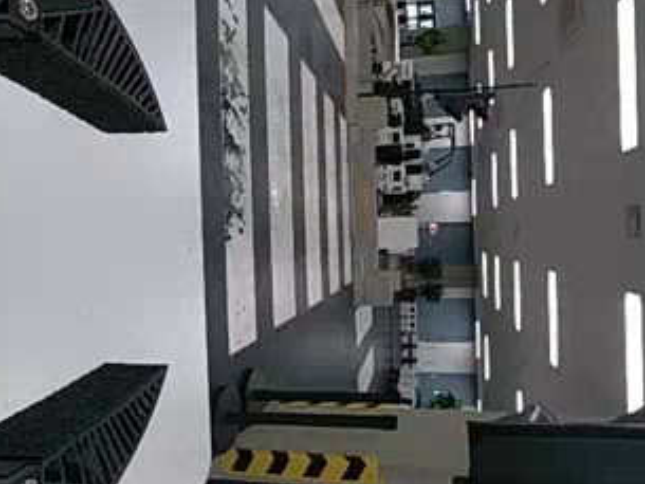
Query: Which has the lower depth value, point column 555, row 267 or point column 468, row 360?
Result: Point column 555, row 267
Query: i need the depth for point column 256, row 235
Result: Roughly 2.9 m
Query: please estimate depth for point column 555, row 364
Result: Roughly 5.8 m
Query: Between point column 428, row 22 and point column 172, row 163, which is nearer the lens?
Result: Point column 172, row 163
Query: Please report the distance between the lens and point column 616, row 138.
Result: Roughly 3.9 m
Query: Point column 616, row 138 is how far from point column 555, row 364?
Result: Roughly 3.2 m
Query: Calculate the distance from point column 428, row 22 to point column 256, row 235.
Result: Roughly 13.0 m
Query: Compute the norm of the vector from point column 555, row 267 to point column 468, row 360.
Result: Roughly 8.8 m
